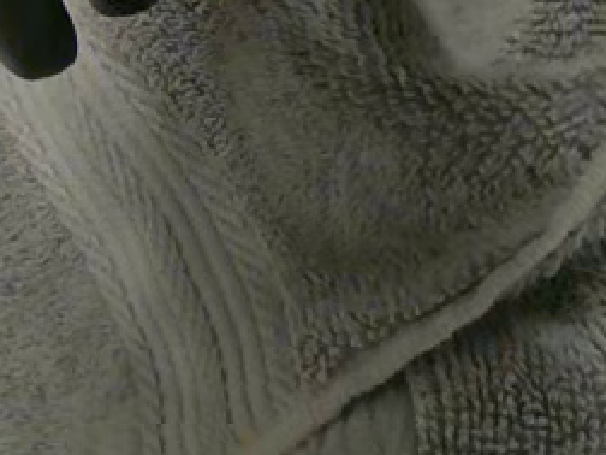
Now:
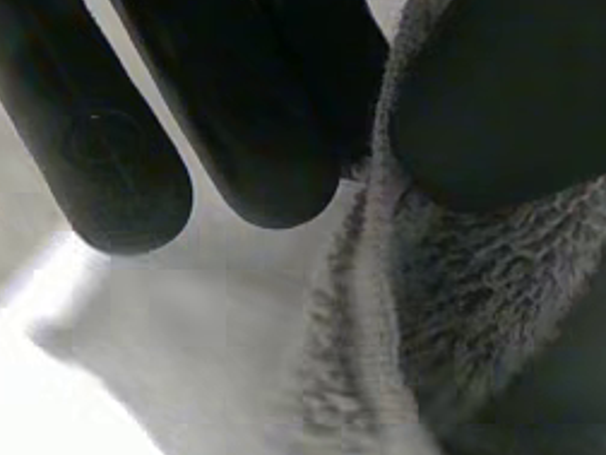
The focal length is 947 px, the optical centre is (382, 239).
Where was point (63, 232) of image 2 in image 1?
out of view
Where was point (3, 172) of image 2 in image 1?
out of view
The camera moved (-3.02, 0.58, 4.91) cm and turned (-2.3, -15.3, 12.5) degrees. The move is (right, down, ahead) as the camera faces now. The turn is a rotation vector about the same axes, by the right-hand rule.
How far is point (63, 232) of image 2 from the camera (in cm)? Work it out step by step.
Same point in image 1: out of view, so can't triangulate
Depth by eye ~ 61.7 cm
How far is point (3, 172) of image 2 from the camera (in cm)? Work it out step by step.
Same point in image 1: out of view, so can't triangulate
Depth by eye ~ 60.4 cm
